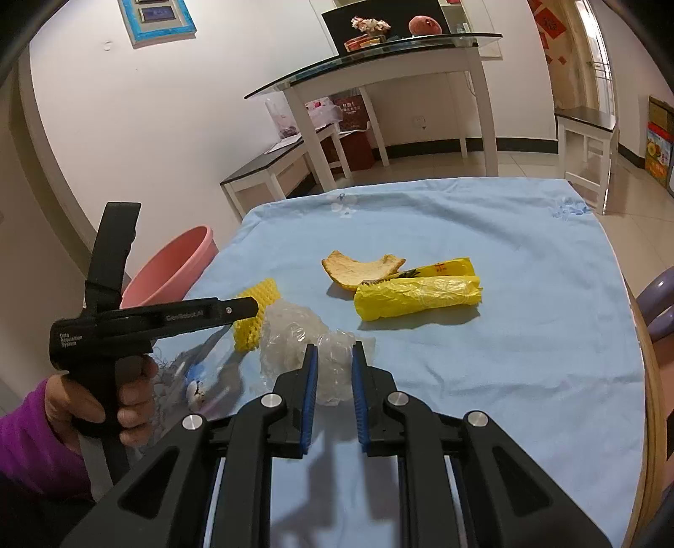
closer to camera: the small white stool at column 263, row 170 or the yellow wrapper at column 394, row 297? That's the yellow wrapper.
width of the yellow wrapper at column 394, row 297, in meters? Around 0.023 meters, I'd say.
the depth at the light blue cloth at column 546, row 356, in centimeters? That's 11.9 centimeters.
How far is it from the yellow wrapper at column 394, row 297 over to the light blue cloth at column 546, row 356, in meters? It comes to 0.115 meters.
